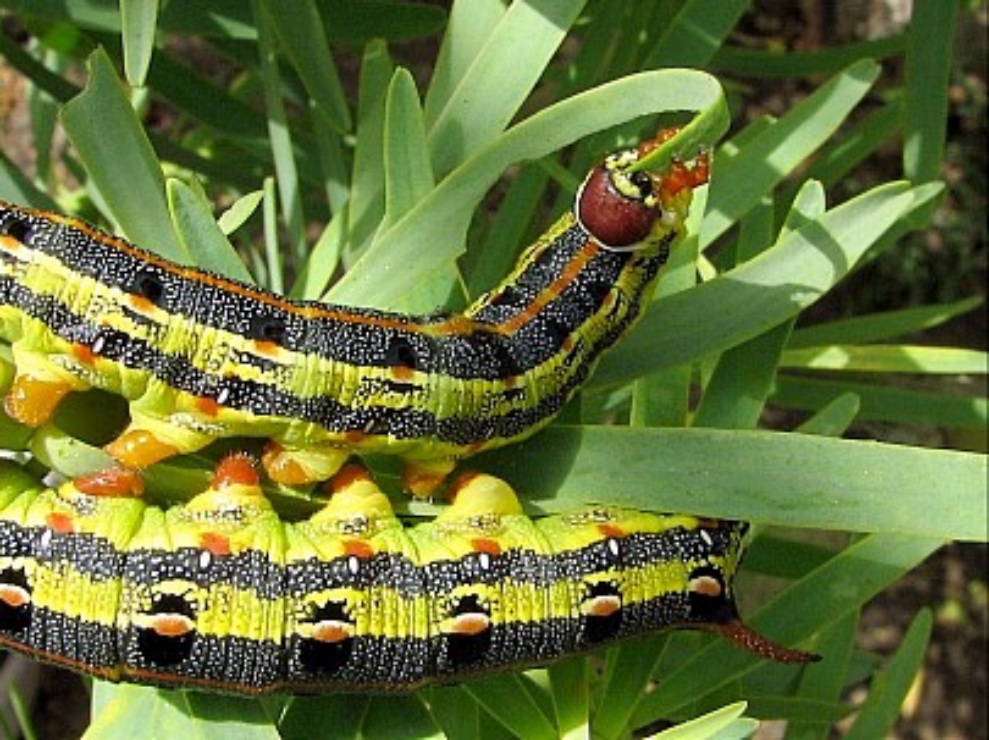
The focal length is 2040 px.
* **straight-line distance the green leaf at <499, 155> to the yellow and black striped caterpillar at <225, 533> (m):** 0.034
